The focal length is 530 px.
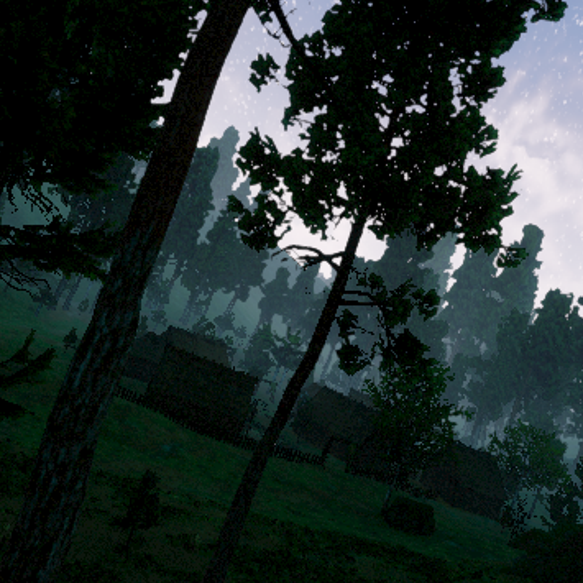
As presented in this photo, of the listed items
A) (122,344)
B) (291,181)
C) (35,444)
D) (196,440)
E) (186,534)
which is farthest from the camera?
(196,440)

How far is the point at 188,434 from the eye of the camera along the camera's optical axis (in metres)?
51.5

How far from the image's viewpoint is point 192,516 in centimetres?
3247

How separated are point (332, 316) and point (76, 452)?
12807mm

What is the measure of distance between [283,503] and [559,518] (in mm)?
46195

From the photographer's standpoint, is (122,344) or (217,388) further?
(217,388)

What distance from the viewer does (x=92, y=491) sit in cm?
3103

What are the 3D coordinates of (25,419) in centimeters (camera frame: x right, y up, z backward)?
(-2006, -956, -3974)

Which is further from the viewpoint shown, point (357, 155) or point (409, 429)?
point (409, 429)

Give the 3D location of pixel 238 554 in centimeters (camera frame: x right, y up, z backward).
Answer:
(-281, -1375, -2825)

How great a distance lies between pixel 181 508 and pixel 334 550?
31.7ft

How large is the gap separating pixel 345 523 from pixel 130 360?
1707 inches

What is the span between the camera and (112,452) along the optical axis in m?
40.1

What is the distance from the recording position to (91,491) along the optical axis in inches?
1219

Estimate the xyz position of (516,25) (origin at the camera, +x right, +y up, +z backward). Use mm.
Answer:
(6854, 8149, -15785)

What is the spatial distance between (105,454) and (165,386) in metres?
25.1

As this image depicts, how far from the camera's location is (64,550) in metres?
9.64

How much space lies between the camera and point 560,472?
7517 centimetres

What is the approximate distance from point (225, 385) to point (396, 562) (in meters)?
38.7

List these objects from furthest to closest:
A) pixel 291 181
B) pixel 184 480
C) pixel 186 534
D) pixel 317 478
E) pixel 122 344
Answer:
pixel 317 478 > pixel 184 480 > pixel 186 534 > pixel 291 181 > pixel 122 344

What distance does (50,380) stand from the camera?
49.0 meters

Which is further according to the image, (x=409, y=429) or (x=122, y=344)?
(x=409, y=429)

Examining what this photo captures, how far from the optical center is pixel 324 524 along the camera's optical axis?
38.6 m
